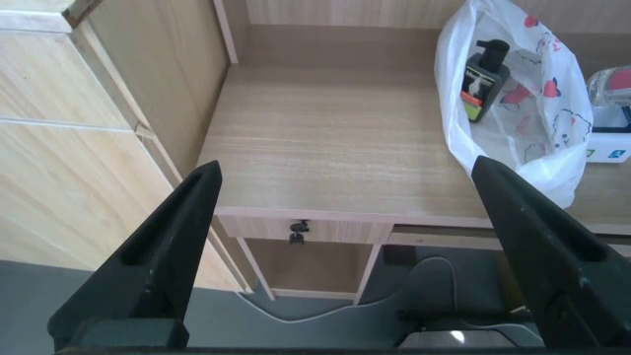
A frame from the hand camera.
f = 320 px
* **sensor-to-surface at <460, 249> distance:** 118.9 cm.
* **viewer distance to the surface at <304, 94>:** 61.0 cm.
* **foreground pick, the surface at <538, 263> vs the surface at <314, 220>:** The surface at <538, 263>.
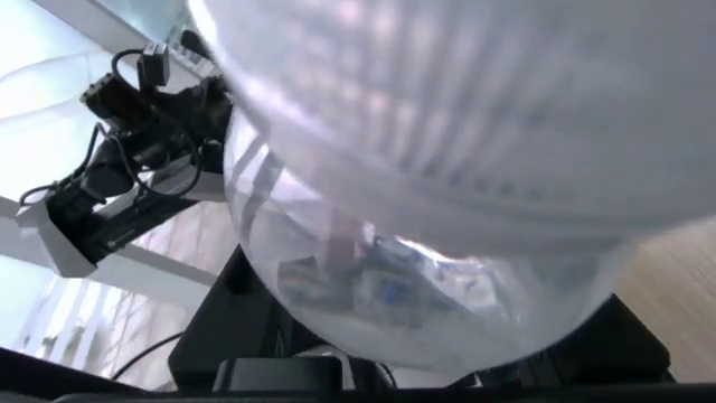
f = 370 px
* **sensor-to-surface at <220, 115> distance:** 50.2 cm.
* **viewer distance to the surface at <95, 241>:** 53.3 cm.
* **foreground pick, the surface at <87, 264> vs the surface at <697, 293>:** The surface at <697, 293>.
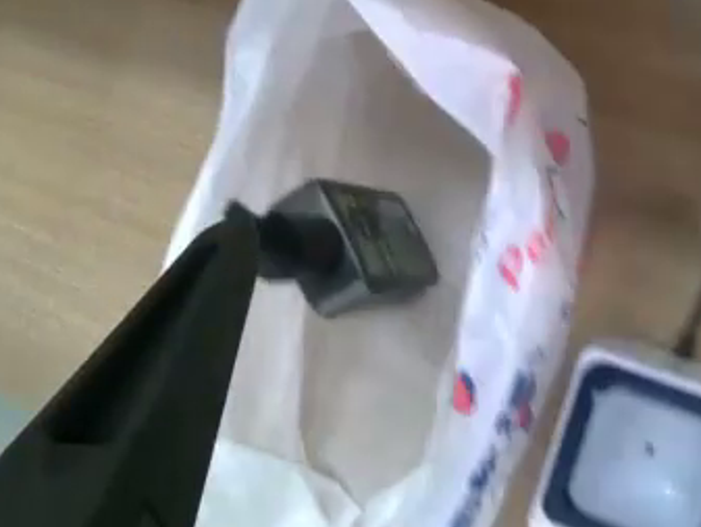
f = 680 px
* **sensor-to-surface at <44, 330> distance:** 54.4 cm.
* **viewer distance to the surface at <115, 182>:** 51.7 cm.
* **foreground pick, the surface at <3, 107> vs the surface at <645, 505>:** The surface at <645, 505>.
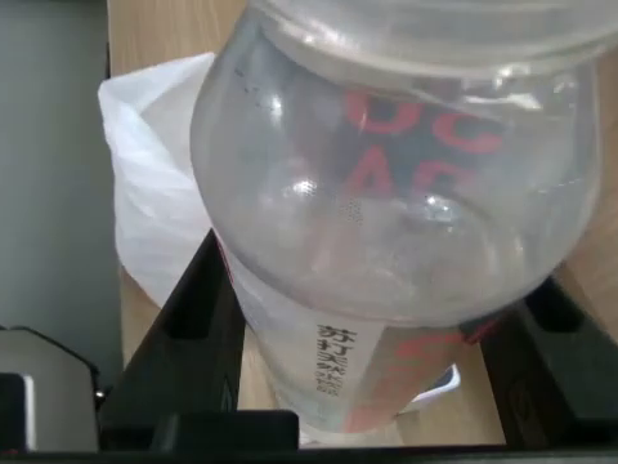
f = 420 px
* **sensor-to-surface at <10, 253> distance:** 102.5 cm.
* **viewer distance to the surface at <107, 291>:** 104.4 cm.
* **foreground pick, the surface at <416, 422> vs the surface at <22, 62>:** The surface at <416, 422>.
